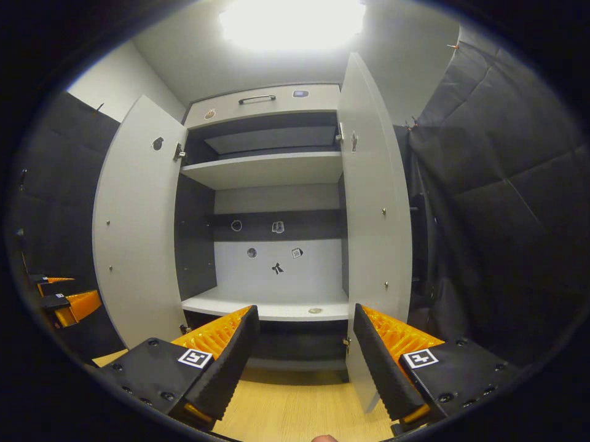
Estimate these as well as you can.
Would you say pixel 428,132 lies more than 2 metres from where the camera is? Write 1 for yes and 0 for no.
0
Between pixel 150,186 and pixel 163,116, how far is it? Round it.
22 centimetres or so.
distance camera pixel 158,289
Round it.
Somewhere near 37 centimetres.
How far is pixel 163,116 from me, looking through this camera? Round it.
Roughly 36 centimetres from the viewpoint.
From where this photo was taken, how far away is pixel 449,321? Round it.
I'd say 69 centimetres.
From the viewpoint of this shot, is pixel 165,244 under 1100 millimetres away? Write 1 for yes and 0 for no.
1
